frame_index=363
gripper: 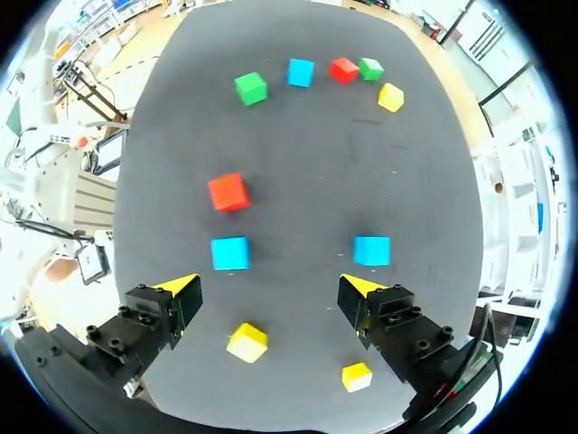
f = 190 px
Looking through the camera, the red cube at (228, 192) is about 7 inches away.
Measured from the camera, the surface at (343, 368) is 7 inches away.
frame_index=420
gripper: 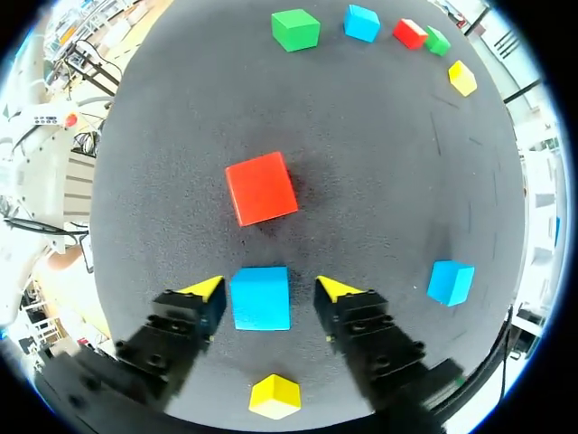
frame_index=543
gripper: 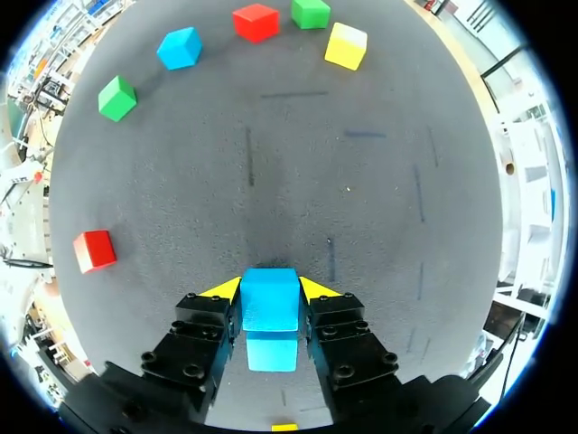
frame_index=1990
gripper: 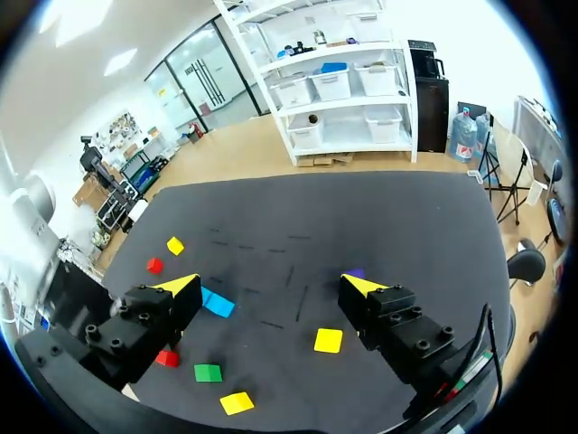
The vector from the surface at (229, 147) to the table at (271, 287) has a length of 111 inches.
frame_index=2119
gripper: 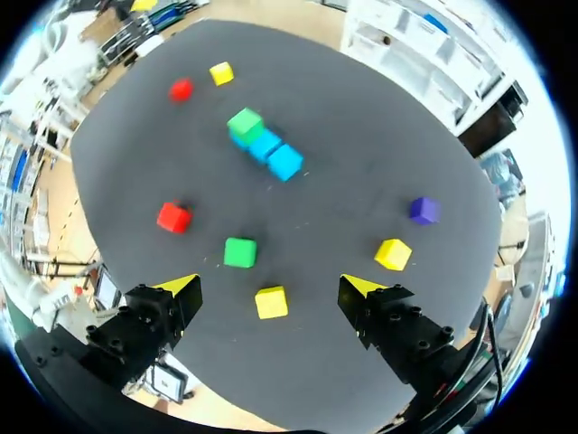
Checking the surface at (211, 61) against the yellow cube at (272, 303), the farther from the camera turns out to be the surface at (211, 61).
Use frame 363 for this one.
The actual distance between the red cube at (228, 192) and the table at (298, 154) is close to 4 inches.
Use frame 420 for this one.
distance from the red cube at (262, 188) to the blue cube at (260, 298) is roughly 2 inches
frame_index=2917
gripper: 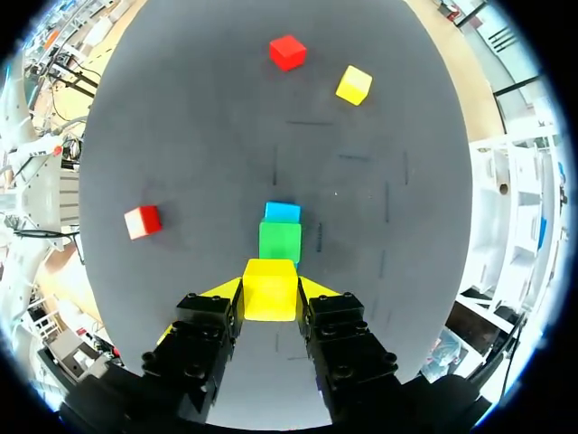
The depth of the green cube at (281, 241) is 5 inches.
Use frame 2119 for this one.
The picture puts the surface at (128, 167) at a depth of 11 inches.
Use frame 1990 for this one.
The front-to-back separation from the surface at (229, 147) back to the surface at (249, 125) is 17 inches.
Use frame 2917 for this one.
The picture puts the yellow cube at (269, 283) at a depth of 4 inches.
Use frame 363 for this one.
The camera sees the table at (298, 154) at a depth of 8 inches.
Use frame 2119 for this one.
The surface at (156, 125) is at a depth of 11 inches.
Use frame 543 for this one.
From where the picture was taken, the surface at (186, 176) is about 5 inches away.
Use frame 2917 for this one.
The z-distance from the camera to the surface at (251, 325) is 8 inches.
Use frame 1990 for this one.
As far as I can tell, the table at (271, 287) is 12 inches from the camera.
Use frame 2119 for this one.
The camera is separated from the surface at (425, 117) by 10 inches.
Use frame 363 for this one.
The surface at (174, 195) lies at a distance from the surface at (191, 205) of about 1 inch.
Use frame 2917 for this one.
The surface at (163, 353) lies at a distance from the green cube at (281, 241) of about 4 inches.
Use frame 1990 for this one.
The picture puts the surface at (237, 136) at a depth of 119 inches.
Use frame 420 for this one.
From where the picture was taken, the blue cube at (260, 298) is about 3 inches away.
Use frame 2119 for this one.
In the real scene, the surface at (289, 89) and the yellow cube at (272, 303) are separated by 13 inches, point to point.
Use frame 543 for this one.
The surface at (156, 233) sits 5 inches from the camera.
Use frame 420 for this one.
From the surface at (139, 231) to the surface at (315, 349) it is 6 inches.
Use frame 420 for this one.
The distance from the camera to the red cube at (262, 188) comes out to 3 inches.
